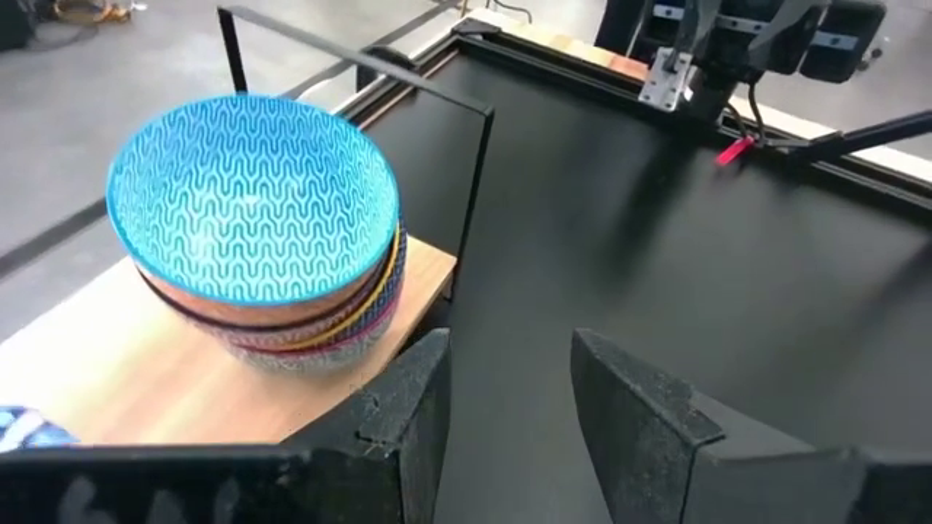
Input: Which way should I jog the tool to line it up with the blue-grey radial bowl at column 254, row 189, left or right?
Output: In this image, the blue-grey radial bowl at column 254, row 189 sits on the gripper's left.
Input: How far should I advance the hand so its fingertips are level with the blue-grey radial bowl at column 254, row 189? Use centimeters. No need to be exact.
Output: The remaining forward travel before the fingers are even with the blue-grey radial bowl at column 254, row 189 is 13 centimeters.
